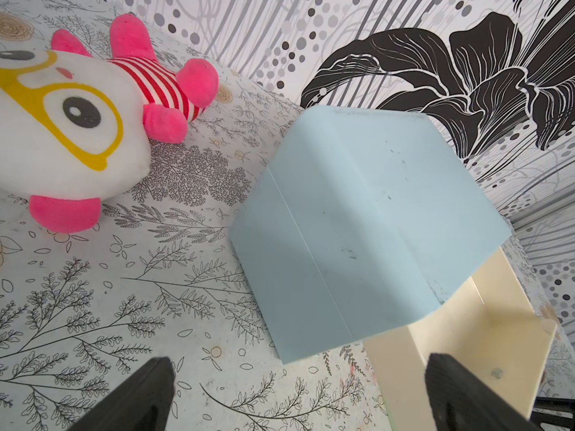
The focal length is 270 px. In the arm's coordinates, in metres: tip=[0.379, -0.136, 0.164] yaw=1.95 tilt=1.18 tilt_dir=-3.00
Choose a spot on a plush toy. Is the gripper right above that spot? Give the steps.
Plush toy: at (49, 120)
Going straight down, the gripper lands at: (191, 402)
Error right in the picture ≈ -0.137 m
Error up in the picture ≈ 0.133 m
Picture right, in the arm's axes = (cos(yaw), sin(yaw)) = (cos(1.95), sin(1.95)) = (-0.370, 0.929)
Picture up, in the arm's axes = (-sin(yaw), cos(yaw)) = (-0.929, -0.370)
Move = error right * picture right + error up * picture up = -0.137 * (-0.370, 0.929) + 0.133 * (-0.929, -0.370) = (-0.073, -0.176) m
Target = tip + move = (0.379, -0.136) + (-0.073, -0.176) = (0.306, -0.312) m
Distance to move = sqrt((-0.073)^2 + (-0.176)^2) = 0.191 m
Lined up (within 0.02 m)? 0.191 >= 0.02, so no
